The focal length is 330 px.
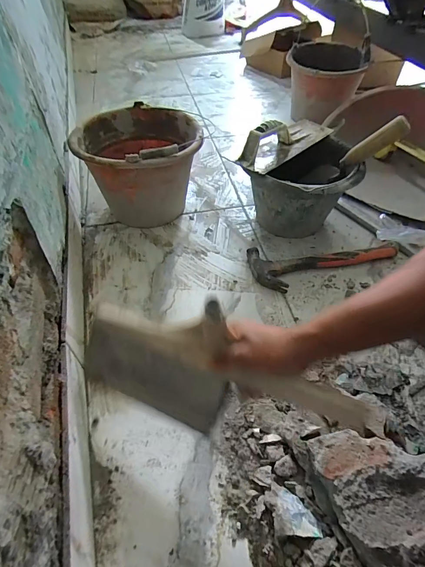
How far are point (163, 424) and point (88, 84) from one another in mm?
1719

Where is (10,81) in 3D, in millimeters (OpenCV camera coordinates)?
(-321, -321, 526)

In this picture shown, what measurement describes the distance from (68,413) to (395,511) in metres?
0.425

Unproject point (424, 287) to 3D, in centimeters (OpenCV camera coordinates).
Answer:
(20.6, 0.4, 32.1)

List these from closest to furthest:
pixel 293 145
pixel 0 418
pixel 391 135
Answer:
1. pixel 0 418
2. pixel 391 135
3. pixel 293 145

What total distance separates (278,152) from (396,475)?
0.608m

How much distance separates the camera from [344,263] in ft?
2.337

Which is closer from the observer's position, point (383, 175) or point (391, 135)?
point (391, 135)

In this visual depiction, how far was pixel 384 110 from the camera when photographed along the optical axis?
3.333 feet

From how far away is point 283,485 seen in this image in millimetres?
432

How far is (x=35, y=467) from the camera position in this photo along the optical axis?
30.2cm

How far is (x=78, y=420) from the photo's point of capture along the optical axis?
466 mm

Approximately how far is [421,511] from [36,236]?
60.2 centimetres

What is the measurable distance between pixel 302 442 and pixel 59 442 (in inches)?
12.25

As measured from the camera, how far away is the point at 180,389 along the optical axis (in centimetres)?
44.4

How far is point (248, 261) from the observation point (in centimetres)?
72.5

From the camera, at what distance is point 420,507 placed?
40.1 cm

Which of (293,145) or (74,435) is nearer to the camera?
(74,435)

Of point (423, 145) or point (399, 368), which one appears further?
point (423, 145)

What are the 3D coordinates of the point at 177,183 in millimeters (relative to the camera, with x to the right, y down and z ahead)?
(-80, -231, 766)

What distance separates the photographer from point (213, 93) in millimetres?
1488

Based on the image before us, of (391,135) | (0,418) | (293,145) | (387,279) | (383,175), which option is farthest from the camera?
(383,175)

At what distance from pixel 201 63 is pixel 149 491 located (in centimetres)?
198.5
